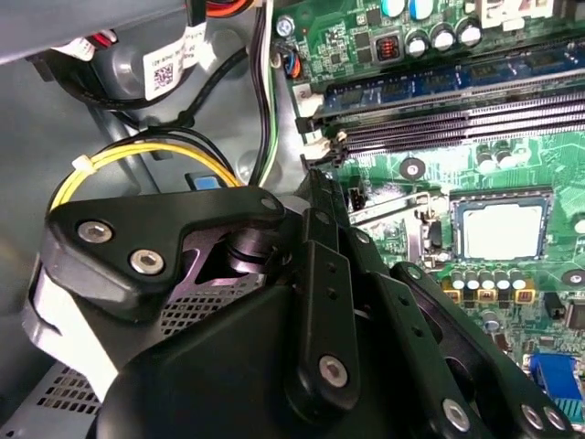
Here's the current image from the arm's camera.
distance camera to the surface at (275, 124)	6.7 in
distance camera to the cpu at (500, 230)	6.8 in
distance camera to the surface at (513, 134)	5.8 in
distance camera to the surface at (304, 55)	6.1 in
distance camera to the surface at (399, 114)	6.2 in
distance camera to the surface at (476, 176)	6.6 in
